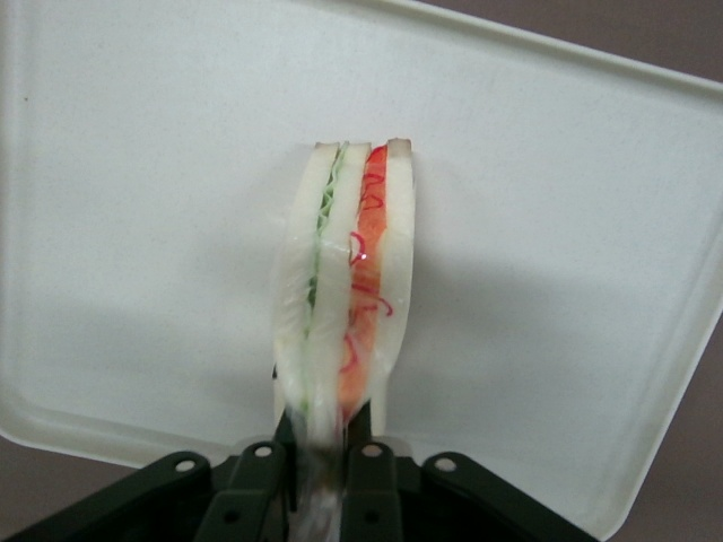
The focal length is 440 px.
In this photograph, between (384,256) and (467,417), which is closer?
(384,256)

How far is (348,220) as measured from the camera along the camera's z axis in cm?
17.4

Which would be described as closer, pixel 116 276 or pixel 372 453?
pixel 372 453

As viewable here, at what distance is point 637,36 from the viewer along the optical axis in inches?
7.96

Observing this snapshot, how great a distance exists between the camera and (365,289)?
0.162m

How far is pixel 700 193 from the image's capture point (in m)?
0.218

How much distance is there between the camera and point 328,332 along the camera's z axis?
0.157 meters

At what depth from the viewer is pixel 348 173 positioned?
0.195 meters

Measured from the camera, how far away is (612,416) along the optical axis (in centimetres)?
24.9

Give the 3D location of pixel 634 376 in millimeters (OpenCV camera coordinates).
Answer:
(150, 56, 243)

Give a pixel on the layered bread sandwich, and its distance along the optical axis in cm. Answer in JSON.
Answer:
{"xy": [345, 294], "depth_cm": 16.1}

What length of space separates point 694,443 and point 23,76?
40.5 cm

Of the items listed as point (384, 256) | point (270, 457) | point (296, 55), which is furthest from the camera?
point (296, 55)

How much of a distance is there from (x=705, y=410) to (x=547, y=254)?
0.441ft

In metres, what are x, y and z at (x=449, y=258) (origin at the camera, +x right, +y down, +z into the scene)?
(0.044, -0.010, 0.227)

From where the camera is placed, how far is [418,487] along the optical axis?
0.109m

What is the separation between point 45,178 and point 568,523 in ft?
0.855

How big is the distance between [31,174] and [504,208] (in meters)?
0.238
